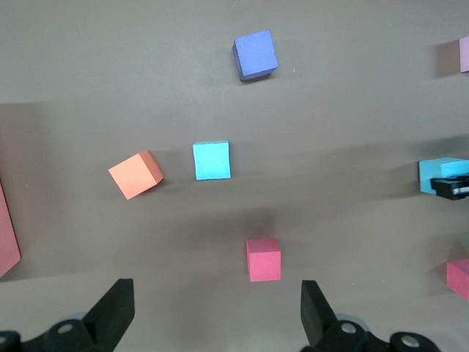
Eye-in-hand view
Determine whether a 40 cm forward translation of the gripper leaves the fingertips short of the point level with the resting block seen at (253, 49).
no

With respect to the light-blue block seen at (210, 154), what is the relative position of the resting block seen at (253, 49) along the camera's left/right, up/down and forward/back axes?
right: 7 cm / up: 16 cm / back: 3 cm

